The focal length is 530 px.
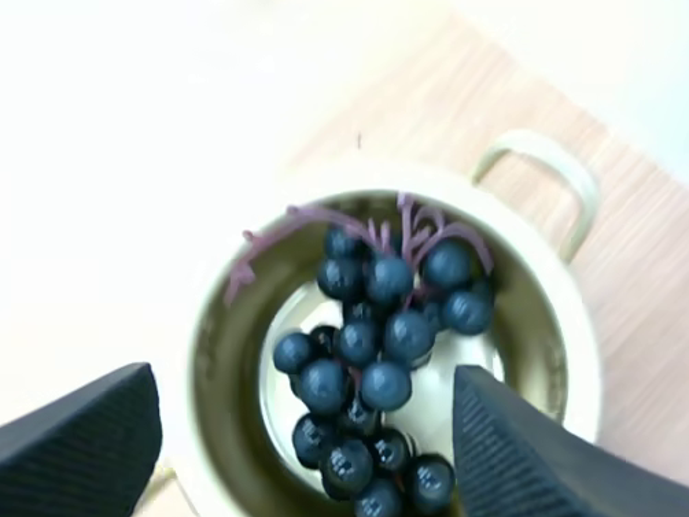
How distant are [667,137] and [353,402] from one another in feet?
0.79

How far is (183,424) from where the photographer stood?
0.20 m

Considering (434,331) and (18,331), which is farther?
(18,331)

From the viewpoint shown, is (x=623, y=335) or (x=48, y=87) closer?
(x=623, y=335)

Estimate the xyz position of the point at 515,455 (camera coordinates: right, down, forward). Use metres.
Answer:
(0.026, 0.030, 0.081)

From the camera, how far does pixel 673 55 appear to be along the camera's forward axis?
321 millimetres

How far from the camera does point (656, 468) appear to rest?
0.25m

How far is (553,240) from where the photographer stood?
0.950 ft

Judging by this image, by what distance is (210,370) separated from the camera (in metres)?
0.23

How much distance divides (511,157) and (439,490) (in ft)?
0.62

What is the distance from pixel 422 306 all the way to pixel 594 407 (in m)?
0.08

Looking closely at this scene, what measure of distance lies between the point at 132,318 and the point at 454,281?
6.93 inches

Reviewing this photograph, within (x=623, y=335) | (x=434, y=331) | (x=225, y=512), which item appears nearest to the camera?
(x=225, y=512)

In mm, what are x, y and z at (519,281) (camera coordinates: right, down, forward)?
(74, 10, 222)

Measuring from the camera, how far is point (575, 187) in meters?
0.30

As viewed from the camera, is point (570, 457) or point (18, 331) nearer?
point (570, 457)

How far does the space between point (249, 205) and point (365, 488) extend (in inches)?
5.02

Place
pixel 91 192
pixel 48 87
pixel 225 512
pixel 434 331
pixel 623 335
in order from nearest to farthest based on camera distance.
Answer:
pixel 225 512, pixel 434 331, pixel 623 335, pixel 91 192, pixel 48 87

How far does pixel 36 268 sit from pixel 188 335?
0.487 feet

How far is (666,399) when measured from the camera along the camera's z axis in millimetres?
258

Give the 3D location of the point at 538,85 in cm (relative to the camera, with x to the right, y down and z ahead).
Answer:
(12.1, -10.8, 32.2)

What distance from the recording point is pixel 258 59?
0.35 meters

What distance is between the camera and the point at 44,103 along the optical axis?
1.139 ft
